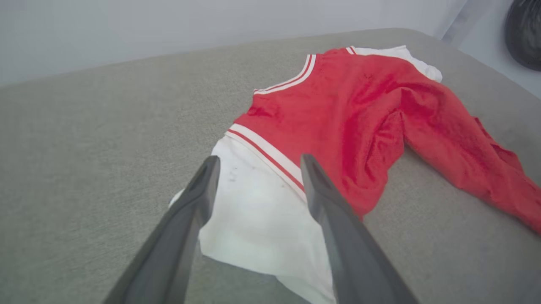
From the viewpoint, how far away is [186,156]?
0.206m

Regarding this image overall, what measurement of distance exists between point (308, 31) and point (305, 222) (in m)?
0.645

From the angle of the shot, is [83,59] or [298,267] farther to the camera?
[83,59]

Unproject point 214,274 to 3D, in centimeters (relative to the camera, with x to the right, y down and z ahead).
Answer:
(-4.0, 9.5, 15.0)

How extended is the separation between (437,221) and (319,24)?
650mm

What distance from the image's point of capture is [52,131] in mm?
216

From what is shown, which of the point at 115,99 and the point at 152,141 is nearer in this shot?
the point at 152,141

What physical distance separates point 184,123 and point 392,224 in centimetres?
23.6

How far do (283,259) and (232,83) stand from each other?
22.9cm

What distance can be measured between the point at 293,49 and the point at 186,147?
282mm

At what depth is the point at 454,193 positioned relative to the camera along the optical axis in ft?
0.709

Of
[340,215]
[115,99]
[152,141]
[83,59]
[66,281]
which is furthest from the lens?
[83,59]

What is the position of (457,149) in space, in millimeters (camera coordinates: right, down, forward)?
(212, 5, 225)

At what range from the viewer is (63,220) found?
159 mm

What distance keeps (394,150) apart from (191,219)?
21.0 cm

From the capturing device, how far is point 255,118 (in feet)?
0.769

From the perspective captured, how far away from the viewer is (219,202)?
0.180 metres

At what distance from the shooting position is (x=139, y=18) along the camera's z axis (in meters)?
0.454

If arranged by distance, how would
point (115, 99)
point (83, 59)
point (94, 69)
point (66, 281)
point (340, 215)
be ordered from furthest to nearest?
point (83, 59), point (94, 69), point (115, 99), point (66, 281), point (340, 215)

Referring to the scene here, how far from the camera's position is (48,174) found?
7.21 inches

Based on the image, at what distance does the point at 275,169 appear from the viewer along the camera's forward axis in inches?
7.82

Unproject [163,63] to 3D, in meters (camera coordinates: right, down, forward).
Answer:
(-0.168, -0.130, 0.325)
